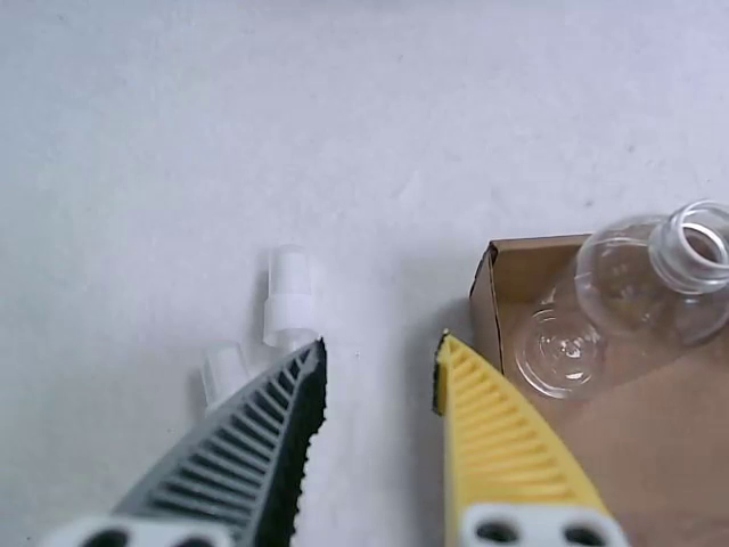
**Now determine: the spot at pixel 232,54 or the spot at pixel 174,264, which is farther from the camera?**
spot at pixel 232,54

**Now determine: the spot at pixel 524,509 or the spot at pixel 223,262, which is farther from the camera?**
spot at pixel 223,262

**Now determine: the spot at pixel 352,358 or the spot at pixel 281,131, which is farther from the camera?**
spot at pixel 281,131

**Please report the distance between the lens and the spot at pixel 671,80. (Unit: centimeters)**
26.6

**The spot at pixel 232,54 is how far from the spot at pixel 524,509 (centimeters)?**
27.1

**Taking depth into account, what's the distance between the spot at pixel 352,358 and the spot at pixel 281,131 (centimeters)?**
12.2

**How far apart, point to point, are the spot at pixel 174,264 and the spot at pixel 223,262 (centimeters)?**
2.2

